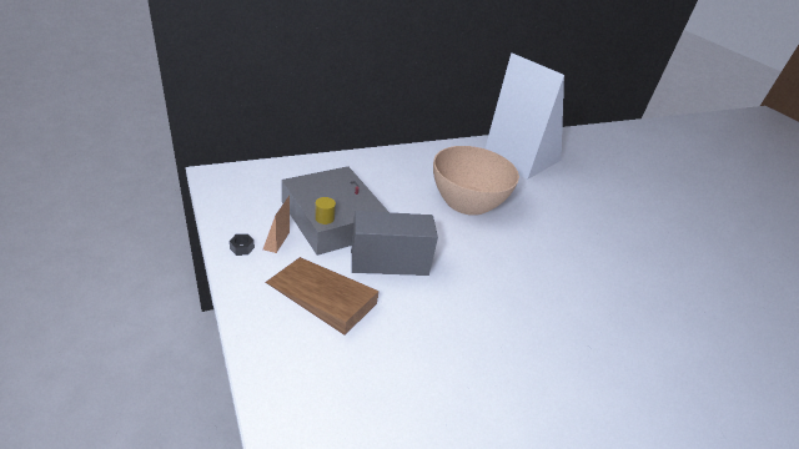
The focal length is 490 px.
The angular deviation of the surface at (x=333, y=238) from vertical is 0°.
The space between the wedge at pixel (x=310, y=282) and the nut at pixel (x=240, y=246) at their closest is 0.05 m.
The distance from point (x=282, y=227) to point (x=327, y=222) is 0.06 m.
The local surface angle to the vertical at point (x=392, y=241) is 2°.
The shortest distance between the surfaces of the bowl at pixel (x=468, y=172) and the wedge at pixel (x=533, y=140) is 0.08 m.
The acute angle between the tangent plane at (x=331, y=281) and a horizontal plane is 11°.
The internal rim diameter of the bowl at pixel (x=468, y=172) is 0.12 m.
